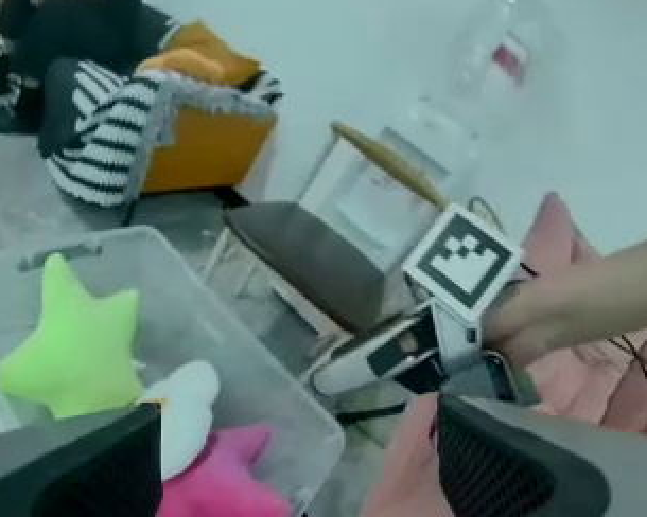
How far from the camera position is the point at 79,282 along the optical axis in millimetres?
512

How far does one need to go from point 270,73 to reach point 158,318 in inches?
44.13

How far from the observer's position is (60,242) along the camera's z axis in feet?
1.610

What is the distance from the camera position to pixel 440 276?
222 millimetres

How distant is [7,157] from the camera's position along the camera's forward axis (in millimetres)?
825

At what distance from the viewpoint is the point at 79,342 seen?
47.0cm

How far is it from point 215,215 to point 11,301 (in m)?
1.024

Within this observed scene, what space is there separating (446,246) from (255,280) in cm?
105.9

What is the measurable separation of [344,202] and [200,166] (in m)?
0.547

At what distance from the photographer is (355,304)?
67.8 cm

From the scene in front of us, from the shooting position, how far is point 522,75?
0.820 m

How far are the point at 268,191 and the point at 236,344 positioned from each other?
3.101 ft

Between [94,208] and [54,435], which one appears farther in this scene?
[94,208]

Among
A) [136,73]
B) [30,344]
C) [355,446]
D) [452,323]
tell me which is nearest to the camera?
[452,323]

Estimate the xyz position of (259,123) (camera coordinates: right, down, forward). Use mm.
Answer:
(-251, -545, 1213)

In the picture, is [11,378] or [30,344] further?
[30,344]

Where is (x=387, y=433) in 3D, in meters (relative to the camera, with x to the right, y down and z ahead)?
(0.214, 0.571, 0.980)

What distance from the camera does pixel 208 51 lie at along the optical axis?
3.732ft

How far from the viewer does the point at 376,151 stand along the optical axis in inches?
33.21

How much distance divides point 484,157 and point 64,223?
1443 millimetres

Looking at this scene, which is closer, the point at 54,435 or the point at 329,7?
the point at 54,435

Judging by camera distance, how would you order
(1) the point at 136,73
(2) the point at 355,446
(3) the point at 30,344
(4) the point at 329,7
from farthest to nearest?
(4) the point at 329,7 → (2) the point at 355,446 → (1) the point at 136,73 → (3) the point at 30,344

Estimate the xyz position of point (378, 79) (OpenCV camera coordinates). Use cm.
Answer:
(21.8, -67.5, 111.4)
